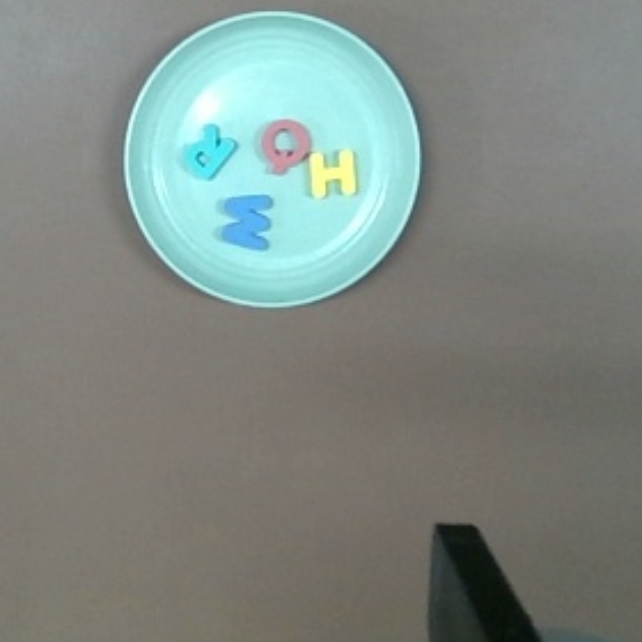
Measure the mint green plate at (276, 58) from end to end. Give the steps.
Actual size: about 20.2 cm
Edges: (122, 160), (420, 160)
Apparent size = 420 - 122 = 298 px
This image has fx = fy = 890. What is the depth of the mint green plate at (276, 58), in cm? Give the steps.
Distance from the camera = focal length * actual size / apparent size = 890 * 20.2 / 298 = 60.3 cm
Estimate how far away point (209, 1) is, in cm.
61.4
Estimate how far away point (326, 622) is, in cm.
67.0
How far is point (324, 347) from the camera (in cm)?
64.3
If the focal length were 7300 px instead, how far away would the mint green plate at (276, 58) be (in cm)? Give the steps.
Distance from the camera = focal length * actual size / apparent size = 7300 * 20.2 / 298 = 494.8 cm
